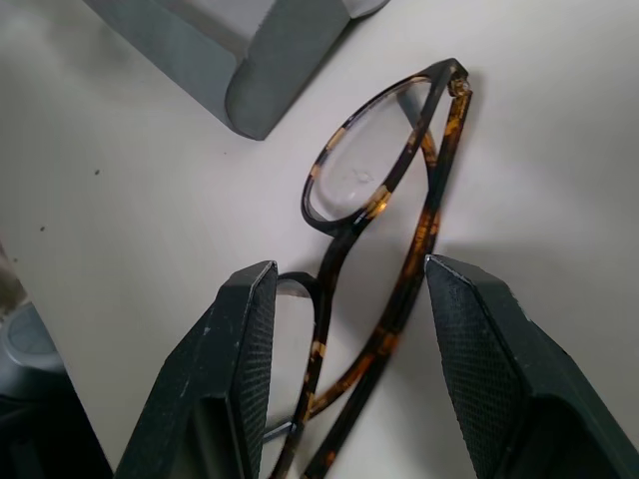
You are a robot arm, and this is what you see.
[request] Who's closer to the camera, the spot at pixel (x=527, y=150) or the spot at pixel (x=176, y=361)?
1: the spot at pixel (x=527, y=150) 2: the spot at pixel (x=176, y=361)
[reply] 2
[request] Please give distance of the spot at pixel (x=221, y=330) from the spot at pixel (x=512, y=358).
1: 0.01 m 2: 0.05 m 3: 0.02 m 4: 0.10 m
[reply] 2
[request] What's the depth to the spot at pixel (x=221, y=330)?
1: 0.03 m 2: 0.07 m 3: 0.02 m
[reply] 2
